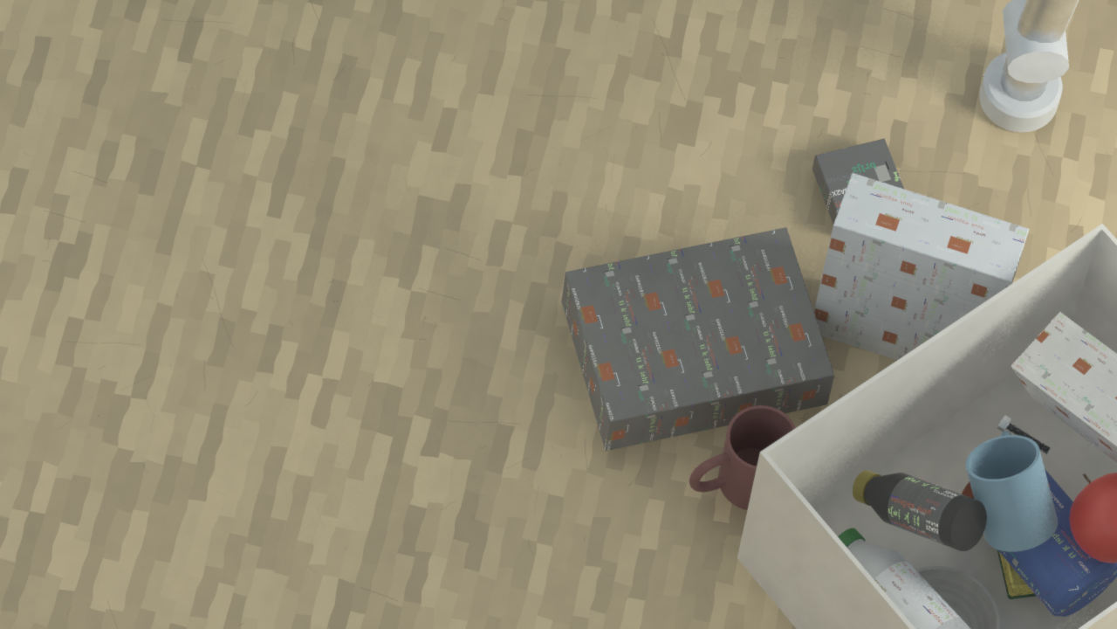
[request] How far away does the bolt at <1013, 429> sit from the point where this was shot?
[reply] 4.0 m
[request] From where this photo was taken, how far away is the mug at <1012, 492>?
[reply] 4.0 m
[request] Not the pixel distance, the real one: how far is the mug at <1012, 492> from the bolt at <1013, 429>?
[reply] 0.1 m
